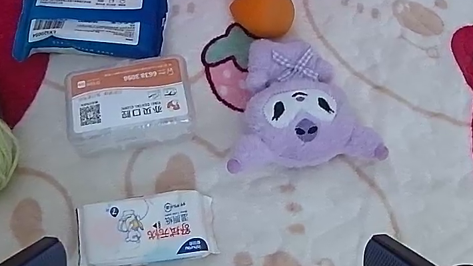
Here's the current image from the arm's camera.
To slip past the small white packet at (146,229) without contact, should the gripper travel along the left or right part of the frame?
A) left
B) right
B) right
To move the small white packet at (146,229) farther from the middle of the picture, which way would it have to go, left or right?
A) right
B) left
B) left
